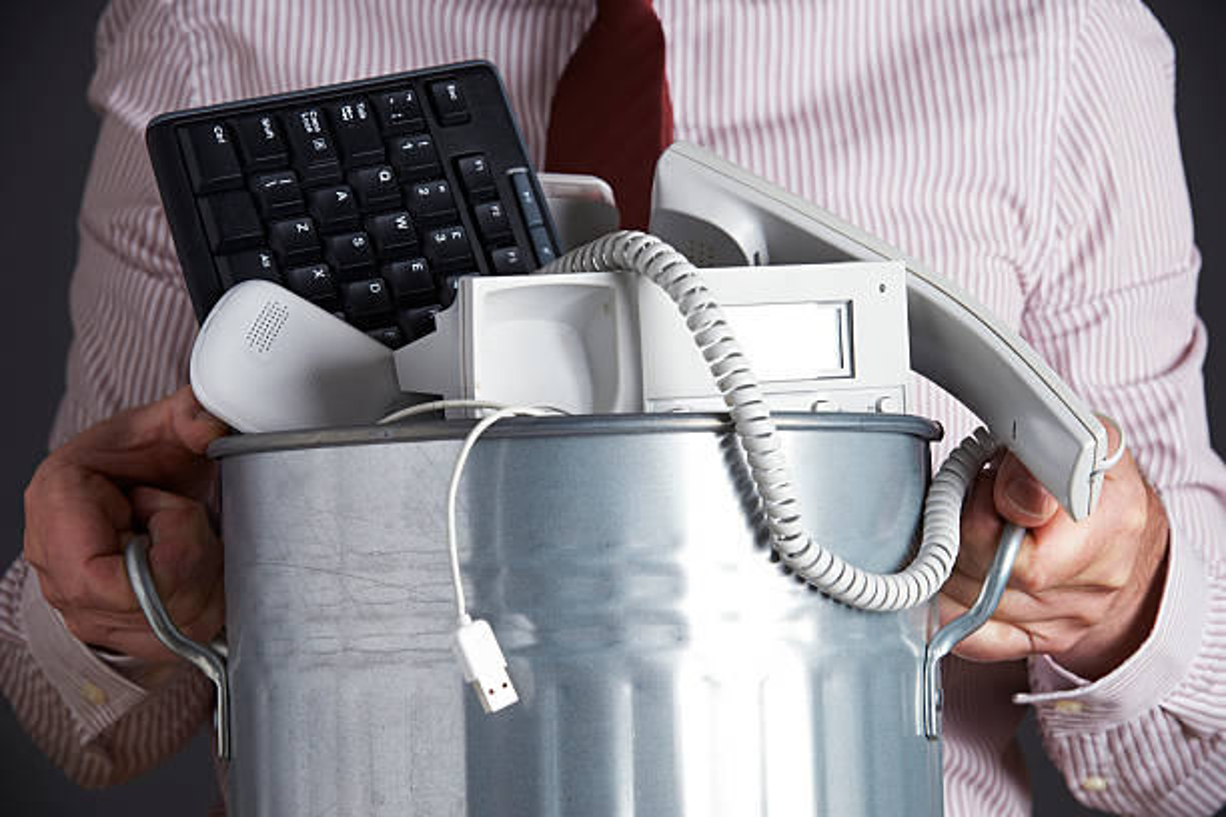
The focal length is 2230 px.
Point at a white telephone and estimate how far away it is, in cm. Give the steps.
Pixel: (734, 257)
Edge pixels: (463, 293), (1100, 425)
Size in the image = √((1100 − 463)² + (425 − 293)²) = 651 px
True size ≈ 23.2 cm
Depth = focal length × true size / size in the image = 2230 × 23.2 / 651 = 79.5 cm
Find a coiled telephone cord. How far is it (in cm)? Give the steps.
Pixel: (770, 447)
Edge pixels: (597, 239), (934, 591)
Size in the image = √((934 − 597)² + (591 − 239)²) = 487 px
True size ≈ 16.5 cm
Depth = focal length × true size / size in the image = 2230 × 16.5 / 487 = 75.6 cm
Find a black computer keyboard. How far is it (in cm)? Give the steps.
Pixel: (355, 195)
Edge pixels: (163, 199), (539, 191)
Size in the image = √((539 − 163)² + (199 − 191)²) = 376 px
True size ≈ 15.6 cm
Depth = focal length × true size / size in the image = 2230 × 15.6 / 376 = 92.5 cm
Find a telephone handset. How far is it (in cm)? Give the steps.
Pixel: (934, 311)
Edge pixels: (662, 159), (1106, 455)
Size in the image = √((1106 − 662)² + (455 − 159)²) = 534 px
True size ≈ 19.7 cm
Depth = focal length × true size / size in the image = 2230 × 19.7 / 534 = 82.3 cm
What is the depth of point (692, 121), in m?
1.25
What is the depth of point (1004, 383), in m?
0.81
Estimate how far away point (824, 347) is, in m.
0.79
